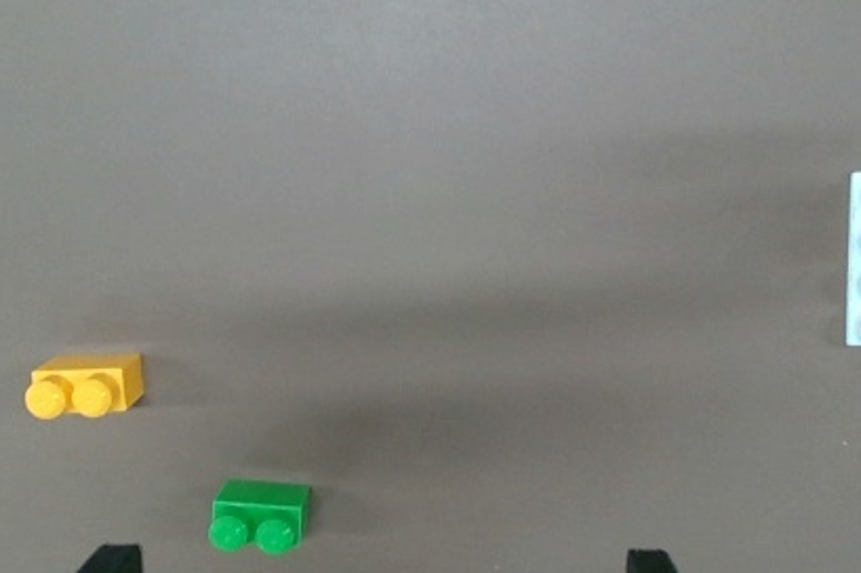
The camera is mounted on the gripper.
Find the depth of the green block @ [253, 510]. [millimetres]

around 570 millimetres

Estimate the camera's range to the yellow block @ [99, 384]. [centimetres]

around 54.7 centimetres

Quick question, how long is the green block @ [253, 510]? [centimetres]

around 6.6 centimetres

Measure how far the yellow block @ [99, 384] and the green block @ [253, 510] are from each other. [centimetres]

around 13.7 centimetres

